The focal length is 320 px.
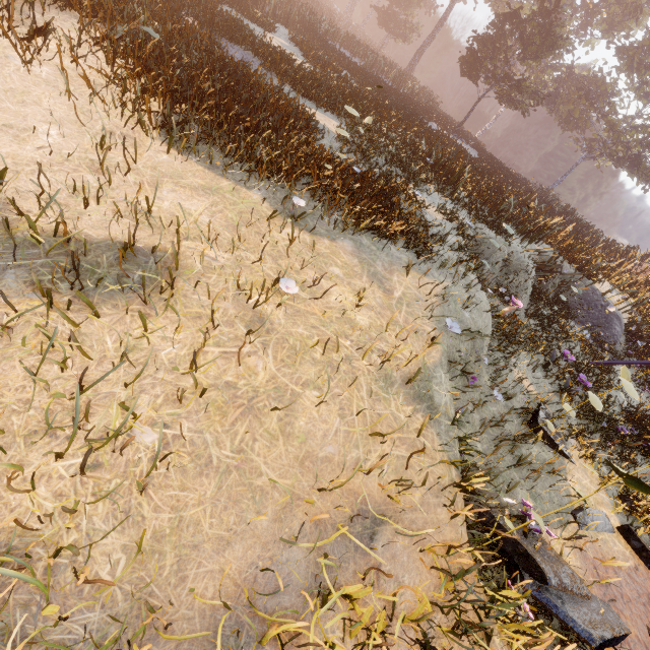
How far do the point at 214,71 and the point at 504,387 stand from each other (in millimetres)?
8682

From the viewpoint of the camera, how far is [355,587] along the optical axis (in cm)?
215

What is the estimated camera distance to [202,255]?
3350mm

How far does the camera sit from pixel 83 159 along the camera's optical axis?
362 centimetres

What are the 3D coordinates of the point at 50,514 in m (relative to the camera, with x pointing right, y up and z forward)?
(-1.44, -0.99, 1.70)

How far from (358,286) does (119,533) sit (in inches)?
139

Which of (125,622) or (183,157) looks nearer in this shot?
(125,622)

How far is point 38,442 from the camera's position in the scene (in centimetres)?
205

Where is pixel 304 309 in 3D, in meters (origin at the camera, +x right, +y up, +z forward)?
(-0.24, 0.18, 3.75)

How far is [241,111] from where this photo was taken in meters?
5.52

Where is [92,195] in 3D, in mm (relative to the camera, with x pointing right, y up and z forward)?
(-2428, 1355, 3400)

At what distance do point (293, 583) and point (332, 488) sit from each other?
65 cm

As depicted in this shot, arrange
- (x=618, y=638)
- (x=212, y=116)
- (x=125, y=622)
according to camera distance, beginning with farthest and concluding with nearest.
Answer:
(x=212, y=116), (x=618, y=638), (x=125, y=622)

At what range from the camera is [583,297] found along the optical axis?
1359 centimetres

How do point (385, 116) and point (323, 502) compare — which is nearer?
point (323, 502)

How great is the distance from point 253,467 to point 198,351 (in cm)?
99

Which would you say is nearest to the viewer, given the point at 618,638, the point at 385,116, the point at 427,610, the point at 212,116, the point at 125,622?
the point at 125,622

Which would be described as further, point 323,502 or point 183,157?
point 183,157

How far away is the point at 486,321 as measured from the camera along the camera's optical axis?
5.97 meters

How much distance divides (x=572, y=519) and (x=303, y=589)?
5325 millimetres

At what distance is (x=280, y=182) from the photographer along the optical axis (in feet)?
16.6

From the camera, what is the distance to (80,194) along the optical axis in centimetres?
334

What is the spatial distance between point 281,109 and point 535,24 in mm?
24086
